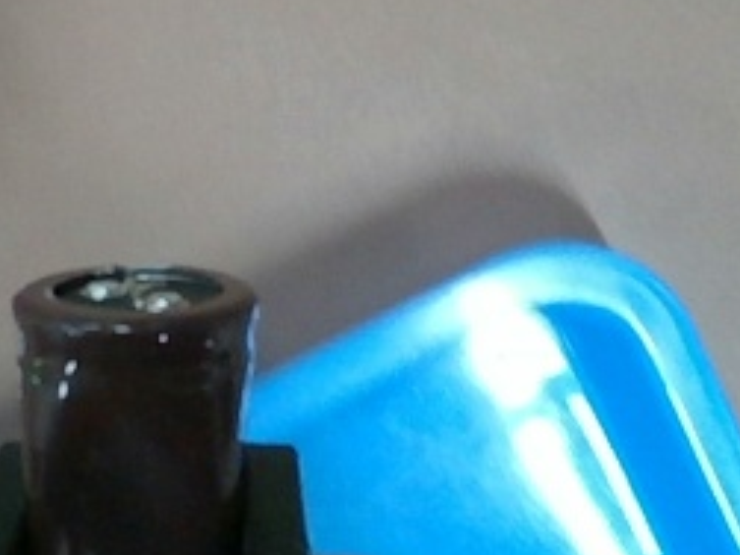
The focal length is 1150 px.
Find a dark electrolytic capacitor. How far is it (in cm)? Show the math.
Pixel: (137, 355)
Opposite edges: (33, 541), (237, 541)
Size in pixels = 237 - 33 = 204 px
Real size ≈ 2.4 cm
Depth = focal length × real size / size in pixels = 1150 × 2.4 / 204 = 13.5 cm
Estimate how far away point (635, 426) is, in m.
0.300
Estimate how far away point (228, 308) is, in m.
0.139
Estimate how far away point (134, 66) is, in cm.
27.9
